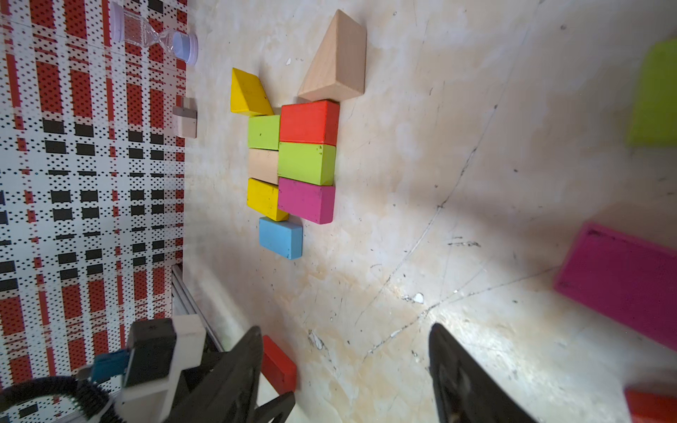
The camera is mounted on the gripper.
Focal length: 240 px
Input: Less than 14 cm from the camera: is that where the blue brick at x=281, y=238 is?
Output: No
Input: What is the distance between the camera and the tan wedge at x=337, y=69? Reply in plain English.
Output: The camera is 14.9 cm from the tan wedge at x=337, y=69.
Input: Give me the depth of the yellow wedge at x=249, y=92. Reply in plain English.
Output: Depth: 24.0 cm.
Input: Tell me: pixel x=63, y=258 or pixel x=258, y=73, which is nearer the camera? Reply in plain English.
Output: Closer: pixel x=258, y=73
